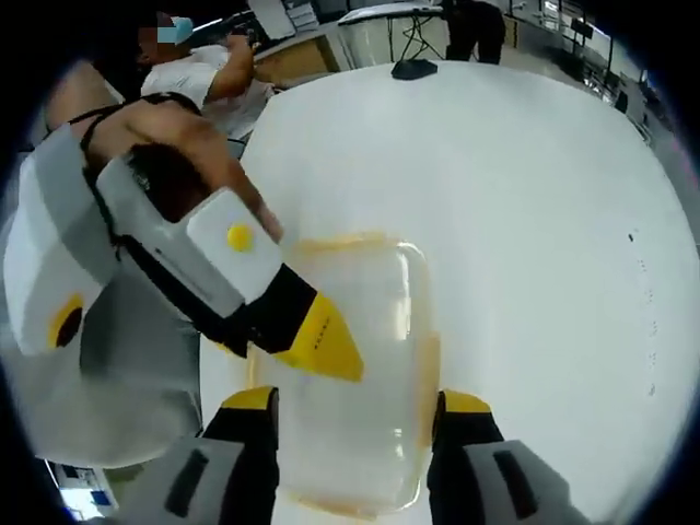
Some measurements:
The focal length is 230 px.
the spot at 423,91 or the spot at 337,366 nearer camera	the spot at 337,366
camera-to-spot at 524,214 distance	7.1 inches
depth of the spot at 377,418	6.6 inches
